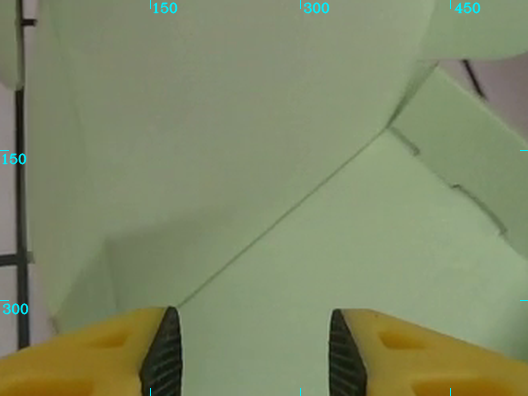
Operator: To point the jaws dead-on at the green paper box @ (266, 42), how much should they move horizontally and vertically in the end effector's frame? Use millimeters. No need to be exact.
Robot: Slide 3 millimetres to the right and 24 millimetres up.
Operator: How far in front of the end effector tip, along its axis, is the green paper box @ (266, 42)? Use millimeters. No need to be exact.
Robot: I'd say 62 millimetres.
